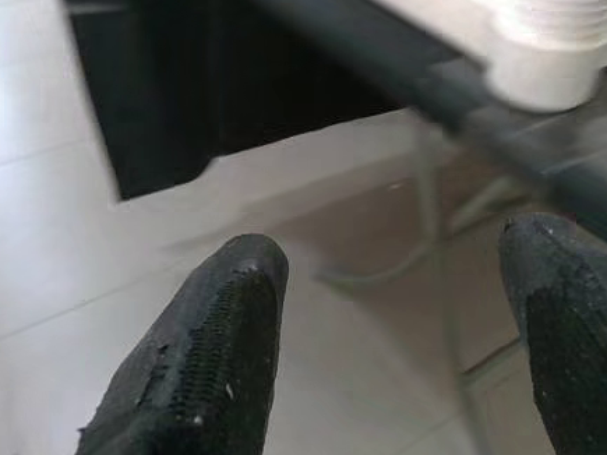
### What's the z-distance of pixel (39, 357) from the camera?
Around 36.1 in.

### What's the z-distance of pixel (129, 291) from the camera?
Around 39.5 in.

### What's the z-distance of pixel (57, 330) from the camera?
Around 37.5 in.

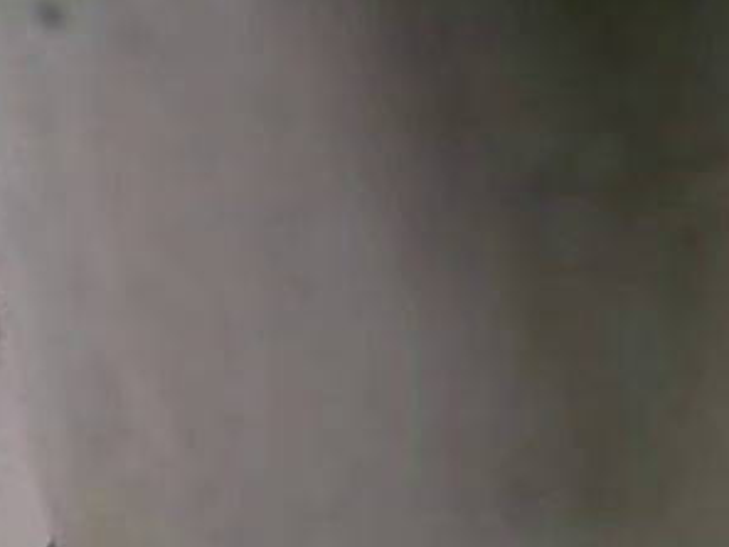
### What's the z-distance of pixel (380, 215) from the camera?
Around 2.2 in.

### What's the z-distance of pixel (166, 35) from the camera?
Around 2.1 in.

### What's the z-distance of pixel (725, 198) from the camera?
Around 2.1 in.

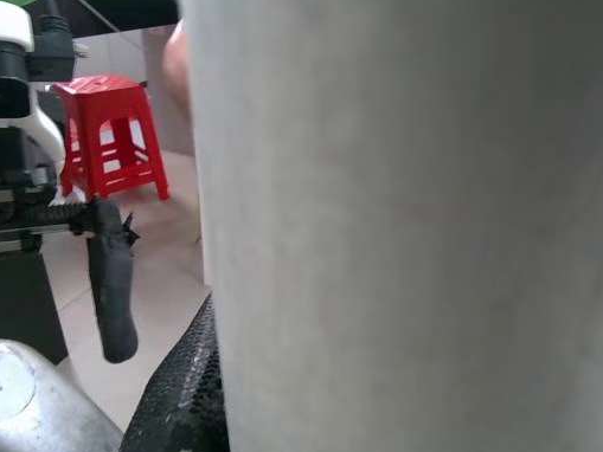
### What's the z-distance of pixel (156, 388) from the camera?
Around 2.7 in.

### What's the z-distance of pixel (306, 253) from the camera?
Around 2.2 in.

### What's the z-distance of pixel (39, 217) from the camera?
Around 8.3 in.

